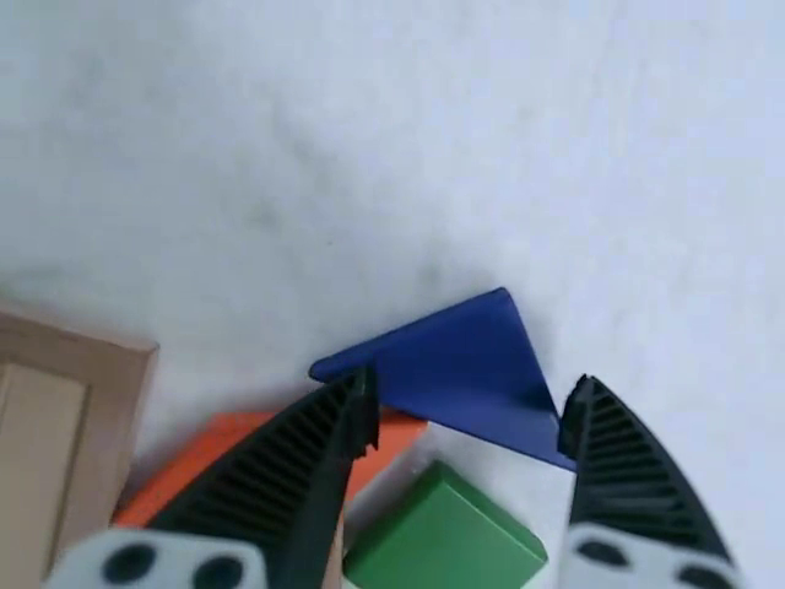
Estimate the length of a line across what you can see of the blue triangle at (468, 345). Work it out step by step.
Physical size ≈ 3.2 cm
Endpoints: (441, 425), (487, 293)
Size in the image = √((487 − 441)² + (425 − 293)²) = 140 px
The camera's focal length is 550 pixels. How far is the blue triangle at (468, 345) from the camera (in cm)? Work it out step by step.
Depth = focal length × physical size / size in the image = 550 × 3.2 / 140 = 12.6 cm
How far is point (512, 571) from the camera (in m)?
0.144
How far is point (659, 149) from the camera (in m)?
0.122
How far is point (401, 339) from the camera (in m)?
0.124
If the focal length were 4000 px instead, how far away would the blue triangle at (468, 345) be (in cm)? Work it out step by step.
Depth = focal length × physical size / size in the image = 4000 × 3.2 / 140 = 91.4 cm
